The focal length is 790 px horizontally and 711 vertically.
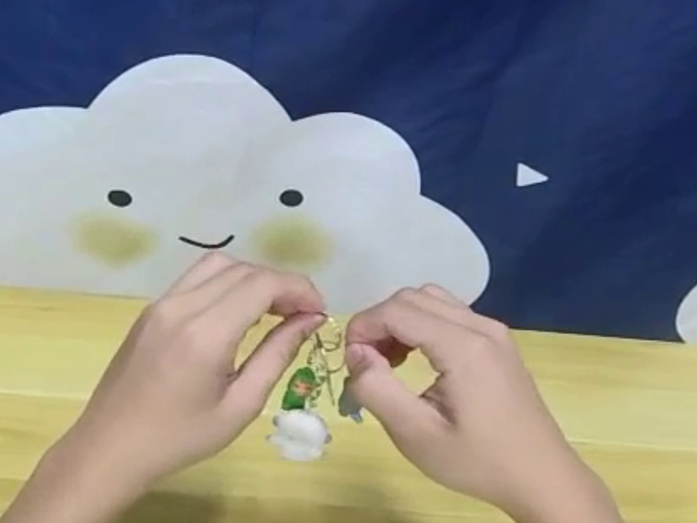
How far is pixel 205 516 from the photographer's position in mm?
515

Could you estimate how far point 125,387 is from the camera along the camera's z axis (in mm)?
343

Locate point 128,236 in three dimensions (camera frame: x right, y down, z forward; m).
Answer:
(-0.177, -0.023, 0.617)

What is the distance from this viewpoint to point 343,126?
567 millimetres

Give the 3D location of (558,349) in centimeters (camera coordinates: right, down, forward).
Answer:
(17.9, 8.4, 70.0)

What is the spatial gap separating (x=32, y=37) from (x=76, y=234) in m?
0.186

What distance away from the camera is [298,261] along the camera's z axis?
0.652 meters

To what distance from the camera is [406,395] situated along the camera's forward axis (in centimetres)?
36.2

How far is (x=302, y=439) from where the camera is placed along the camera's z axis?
1.418 ft

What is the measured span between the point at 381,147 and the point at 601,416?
0.951ft

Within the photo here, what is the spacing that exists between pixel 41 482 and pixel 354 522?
0.250 meters

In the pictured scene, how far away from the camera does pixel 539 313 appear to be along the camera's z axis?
73.6 cm

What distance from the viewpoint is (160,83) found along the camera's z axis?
20.18 inches

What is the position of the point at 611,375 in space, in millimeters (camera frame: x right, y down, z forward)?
(217, 106, 681)

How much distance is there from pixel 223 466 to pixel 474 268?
0.890 feet

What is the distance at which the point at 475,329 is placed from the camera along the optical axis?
0.359m

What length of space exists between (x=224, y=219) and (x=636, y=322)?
379mm
